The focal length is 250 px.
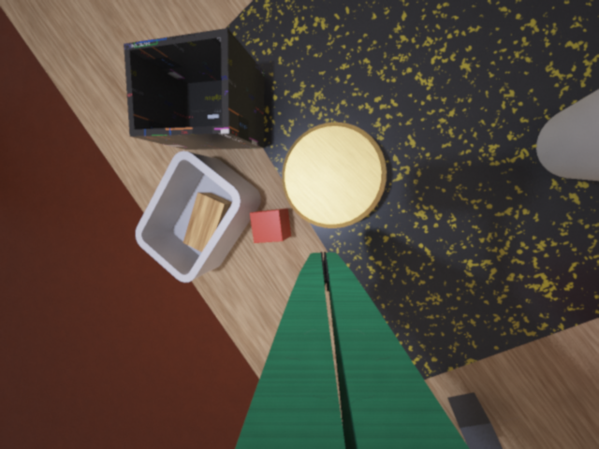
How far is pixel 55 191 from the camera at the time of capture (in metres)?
1.54

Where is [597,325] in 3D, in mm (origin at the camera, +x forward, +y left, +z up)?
(197, -236, -80)

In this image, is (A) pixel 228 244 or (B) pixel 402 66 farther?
(A) pixel 228 244

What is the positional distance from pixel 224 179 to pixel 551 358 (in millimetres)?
314

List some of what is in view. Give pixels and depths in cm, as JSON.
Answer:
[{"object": "bin", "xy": [193, 92], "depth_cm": 25.5}, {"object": "cube", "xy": [270, 225], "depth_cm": 22.6}, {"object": "tray", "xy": [177, 209], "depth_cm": 26.8}, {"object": "block", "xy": [205, 219], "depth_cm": 24.7}, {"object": "can", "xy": [334, 175], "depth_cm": 19.8}]

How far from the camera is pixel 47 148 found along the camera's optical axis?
1.52 metres

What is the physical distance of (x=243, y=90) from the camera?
20.1cm

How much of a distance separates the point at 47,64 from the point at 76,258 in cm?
173.2

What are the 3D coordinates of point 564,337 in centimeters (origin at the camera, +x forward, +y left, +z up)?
(20.3, -21.7, -9.2)

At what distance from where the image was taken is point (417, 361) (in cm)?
23.5

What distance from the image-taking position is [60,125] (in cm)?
147.0

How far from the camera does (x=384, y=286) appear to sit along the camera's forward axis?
0.767 feet

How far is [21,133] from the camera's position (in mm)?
1556

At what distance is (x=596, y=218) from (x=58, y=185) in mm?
2188

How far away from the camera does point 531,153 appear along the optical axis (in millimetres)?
193

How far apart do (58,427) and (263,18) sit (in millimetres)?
2916

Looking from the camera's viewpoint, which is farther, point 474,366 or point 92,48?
point 92,48

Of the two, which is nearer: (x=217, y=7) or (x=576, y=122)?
(x=576, y=122)
